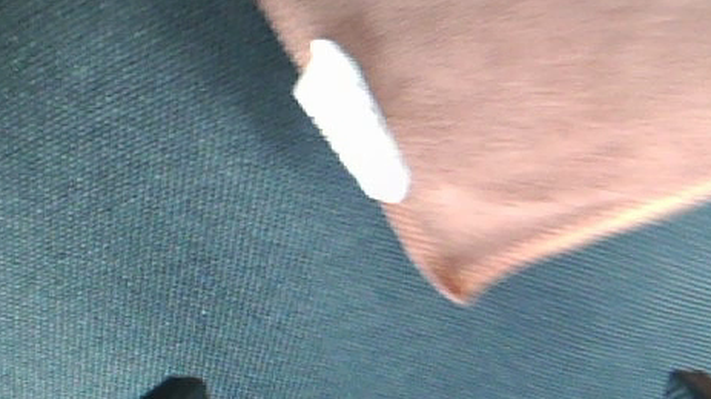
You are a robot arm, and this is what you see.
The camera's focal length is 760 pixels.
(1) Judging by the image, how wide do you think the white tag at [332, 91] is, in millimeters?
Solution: 16 mm
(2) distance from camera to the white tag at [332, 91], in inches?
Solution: 7.2 in
